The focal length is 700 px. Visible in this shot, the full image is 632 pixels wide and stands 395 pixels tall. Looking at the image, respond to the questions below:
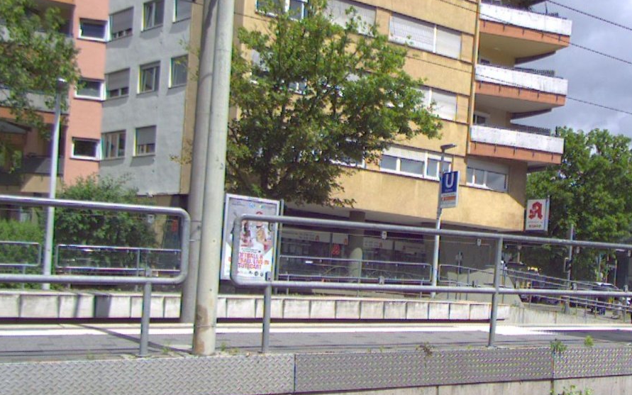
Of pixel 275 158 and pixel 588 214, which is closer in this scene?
pixel 275 158

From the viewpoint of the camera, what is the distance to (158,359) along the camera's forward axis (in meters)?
4.27

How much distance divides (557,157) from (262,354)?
39685mm

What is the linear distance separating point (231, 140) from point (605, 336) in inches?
683

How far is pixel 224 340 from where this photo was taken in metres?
5.14

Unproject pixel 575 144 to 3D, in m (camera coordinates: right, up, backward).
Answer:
(15.17, 3.02, -40.34)

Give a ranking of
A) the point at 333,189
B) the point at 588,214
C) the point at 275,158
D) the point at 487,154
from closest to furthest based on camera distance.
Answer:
the point at 275,158
the point at 333,189
the point at 487,154
the point at 588,214

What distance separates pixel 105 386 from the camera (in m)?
4.10

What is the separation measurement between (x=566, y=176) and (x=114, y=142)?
2447cm

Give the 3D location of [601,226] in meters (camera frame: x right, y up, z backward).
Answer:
(16.05, -1.51, -38.23)

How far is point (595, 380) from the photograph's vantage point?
5.92 meters

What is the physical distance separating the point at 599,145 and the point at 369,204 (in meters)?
18.4

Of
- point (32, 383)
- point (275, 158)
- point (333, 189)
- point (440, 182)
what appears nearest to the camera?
point (32, 383)

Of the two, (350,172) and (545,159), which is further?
(545,159)

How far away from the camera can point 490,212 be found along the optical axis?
33.4m

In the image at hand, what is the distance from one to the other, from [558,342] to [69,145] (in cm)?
3280

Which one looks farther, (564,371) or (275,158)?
(275,158)

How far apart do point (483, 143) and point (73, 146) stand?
2178cm

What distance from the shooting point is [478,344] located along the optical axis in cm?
536

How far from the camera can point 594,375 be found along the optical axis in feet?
19.3

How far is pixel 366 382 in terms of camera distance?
4.84 metres

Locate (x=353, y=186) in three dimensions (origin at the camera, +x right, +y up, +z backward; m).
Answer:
(1.67, 0.46, -30.48)

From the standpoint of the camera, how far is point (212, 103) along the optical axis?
4.57 metres
